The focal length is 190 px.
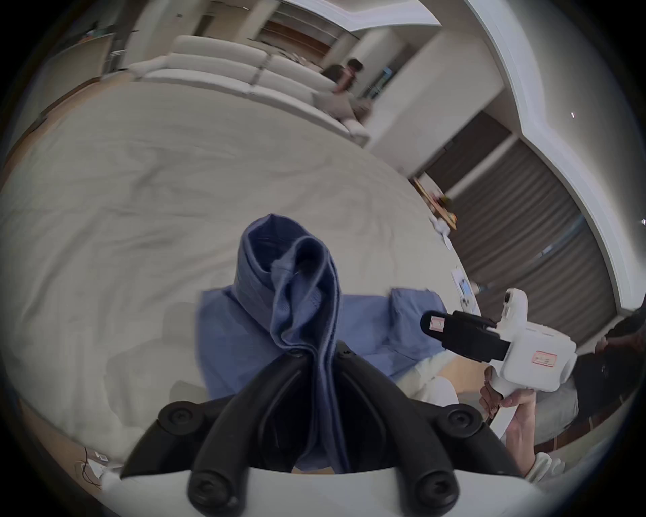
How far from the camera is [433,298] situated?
0.424 meters

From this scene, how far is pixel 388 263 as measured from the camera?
456mm

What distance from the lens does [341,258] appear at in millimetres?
367

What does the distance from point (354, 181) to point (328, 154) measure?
0.158 m

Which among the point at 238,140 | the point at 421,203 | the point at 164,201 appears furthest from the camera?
the point at 421,203

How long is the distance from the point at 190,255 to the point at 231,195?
5.47 inches

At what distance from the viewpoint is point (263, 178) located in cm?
37.0

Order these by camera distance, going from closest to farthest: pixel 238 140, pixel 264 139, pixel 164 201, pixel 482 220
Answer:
1. pixel 164 201
2. pixel 238 140
3. pixel 264 139
4. pixel 482 220

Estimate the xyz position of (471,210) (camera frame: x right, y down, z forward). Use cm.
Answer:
(246.6, -81.7, 250.4)

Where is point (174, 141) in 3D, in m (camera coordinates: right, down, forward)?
(-0.328, -0.260, 0.283)

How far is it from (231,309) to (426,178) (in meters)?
2.305

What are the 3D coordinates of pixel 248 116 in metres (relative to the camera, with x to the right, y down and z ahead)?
(-0.265, -0.503, 0.517)

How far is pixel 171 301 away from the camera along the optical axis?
0.563ft

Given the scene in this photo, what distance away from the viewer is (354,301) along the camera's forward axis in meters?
0.324

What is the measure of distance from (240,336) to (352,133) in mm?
2096

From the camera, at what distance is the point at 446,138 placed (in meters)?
1.694

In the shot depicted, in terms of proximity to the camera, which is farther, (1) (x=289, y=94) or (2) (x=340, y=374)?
(1) (x=289, y=94)

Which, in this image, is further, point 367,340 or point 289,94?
point 289,94

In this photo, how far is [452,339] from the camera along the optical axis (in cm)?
19.6

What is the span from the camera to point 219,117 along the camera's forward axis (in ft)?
1.384

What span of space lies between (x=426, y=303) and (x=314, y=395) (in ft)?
1.316

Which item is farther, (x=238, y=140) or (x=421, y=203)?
(x=421, y=203)

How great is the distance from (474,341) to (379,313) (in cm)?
18.4
